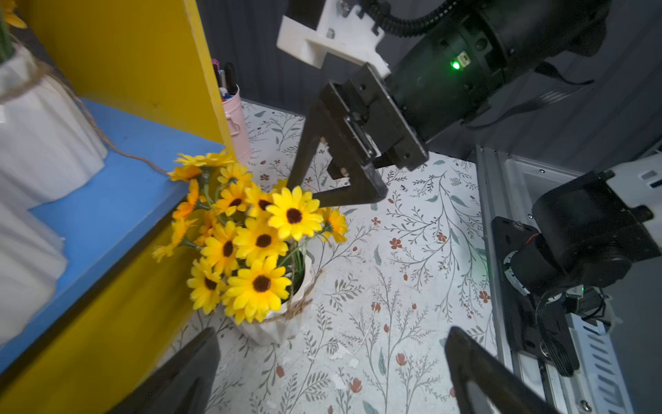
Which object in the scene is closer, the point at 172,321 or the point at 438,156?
the point at 172,321

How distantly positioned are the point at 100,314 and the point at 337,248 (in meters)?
0.274

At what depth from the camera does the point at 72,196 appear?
0.176 meters

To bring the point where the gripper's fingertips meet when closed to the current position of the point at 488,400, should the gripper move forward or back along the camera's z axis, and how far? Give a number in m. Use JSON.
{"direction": "back", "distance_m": 0.022}

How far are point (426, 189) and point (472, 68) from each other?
31.3cm

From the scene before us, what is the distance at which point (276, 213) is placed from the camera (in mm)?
158

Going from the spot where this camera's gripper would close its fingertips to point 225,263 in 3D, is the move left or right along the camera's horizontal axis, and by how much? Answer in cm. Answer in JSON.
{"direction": "left", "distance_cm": 7.8}

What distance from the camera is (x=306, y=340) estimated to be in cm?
26.0

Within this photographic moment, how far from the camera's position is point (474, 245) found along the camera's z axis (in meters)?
0.361

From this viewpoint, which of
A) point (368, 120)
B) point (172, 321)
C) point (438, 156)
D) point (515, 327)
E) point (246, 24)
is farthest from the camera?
point (246, 24)

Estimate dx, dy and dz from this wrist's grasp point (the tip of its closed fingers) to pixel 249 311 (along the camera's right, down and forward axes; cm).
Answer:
(-5.1, 1.1, 5.1)

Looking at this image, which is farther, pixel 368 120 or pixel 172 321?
pixel 172 321

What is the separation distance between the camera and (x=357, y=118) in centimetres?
13.7

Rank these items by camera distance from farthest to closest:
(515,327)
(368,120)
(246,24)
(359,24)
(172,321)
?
(246,24)
(515,327)
(172,321)
(359,24)
(368,120)

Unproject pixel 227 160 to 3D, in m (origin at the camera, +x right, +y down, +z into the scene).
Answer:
(-0.082, -0.034, 0.183)

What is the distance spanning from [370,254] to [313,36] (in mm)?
256

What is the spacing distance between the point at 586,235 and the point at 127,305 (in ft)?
1.581

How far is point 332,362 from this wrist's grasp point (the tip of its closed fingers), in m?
0.187

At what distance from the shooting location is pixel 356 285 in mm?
304

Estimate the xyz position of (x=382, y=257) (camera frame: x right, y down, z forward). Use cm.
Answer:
(7.4, 6.8, 33.4)

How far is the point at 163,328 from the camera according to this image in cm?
24.8

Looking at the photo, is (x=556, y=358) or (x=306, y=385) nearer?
(x=306, y=385)

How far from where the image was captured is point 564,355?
0.858ft

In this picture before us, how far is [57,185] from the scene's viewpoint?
0.170 metres

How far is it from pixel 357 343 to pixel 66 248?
26.0 cm

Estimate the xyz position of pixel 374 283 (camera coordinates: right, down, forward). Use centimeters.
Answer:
(5.8, 9.5, 30.8)

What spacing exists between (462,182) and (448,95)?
1.178ft
